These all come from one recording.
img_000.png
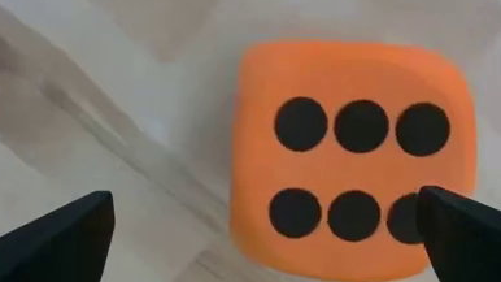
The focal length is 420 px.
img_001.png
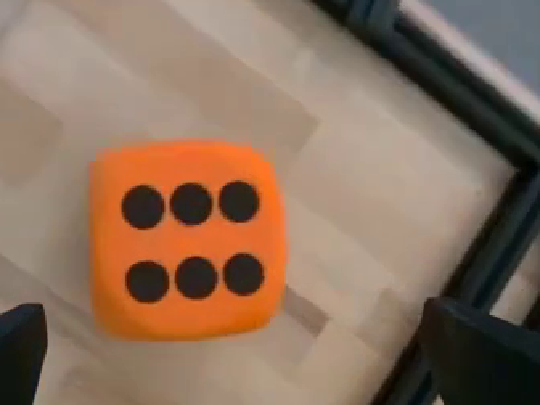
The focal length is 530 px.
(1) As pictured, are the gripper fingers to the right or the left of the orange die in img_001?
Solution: right
